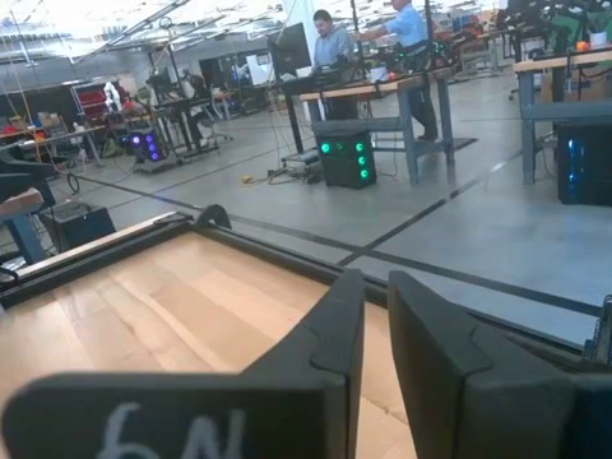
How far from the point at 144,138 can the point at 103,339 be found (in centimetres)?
533.1

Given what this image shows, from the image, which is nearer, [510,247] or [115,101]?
[510,247]

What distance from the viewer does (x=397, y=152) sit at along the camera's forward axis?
3.809 metres

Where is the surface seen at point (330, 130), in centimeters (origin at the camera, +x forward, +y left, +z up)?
(378.1, -23.3, 89.6)

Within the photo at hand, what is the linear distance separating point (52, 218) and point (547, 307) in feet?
8.590

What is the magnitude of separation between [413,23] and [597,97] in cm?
157.5

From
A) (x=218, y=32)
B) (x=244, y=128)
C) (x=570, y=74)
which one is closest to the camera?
(x=570, y=74)

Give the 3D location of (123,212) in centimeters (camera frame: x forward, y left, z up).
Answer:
(429.1, 181.1, 17.1)

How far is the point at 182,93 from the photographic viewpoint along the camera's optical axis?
5036 mm

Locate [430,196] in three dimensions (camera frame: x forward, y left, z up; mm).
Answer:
(3111, -949, 247)

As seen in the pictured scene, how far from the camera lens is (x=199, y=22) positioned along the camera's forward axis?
4.839 metres

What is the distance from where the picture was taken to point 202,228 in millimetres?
772

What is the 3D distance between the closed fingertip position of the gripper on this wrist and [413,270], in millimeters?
2105

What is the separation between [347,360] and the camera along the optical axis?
0.204 ft

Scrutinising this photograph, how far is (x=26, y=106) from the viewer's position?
4.733 metres

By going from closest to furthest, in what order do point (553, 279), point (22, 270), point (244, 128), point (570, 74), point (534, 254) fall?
1. point (22, 270)
2. point (553, 279)
3. point (534, 254)
4. point (570, 74)
5. point (244, 128)

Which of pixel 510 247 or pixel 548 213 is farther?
pixel 548 213

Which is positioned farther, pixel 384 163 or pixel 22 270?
pixel 384 163

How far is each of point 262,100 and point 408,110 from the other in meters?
2.258

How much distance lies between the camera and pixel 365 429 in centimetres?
29.1

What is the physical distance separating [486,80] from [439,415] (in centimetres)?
567.7

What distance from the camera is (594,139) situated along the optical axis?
2256 mm

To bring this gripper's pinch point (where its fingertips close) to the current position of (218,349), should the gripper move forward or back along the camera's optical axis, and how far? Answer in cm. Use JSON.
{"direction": "forward", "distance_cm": 32.2}

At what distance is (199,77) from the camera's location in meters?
4.988

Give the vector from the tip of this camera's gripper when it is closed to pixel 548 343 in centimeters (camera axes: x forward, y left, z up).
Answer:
(19.7, -16.8, -6.9)

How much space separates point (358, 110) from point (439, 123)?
34.81 inches

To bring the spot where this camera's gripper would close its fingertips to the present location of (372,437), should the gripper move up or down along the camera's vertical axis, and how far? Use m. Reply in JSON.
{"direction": "down", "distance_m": 0.125}
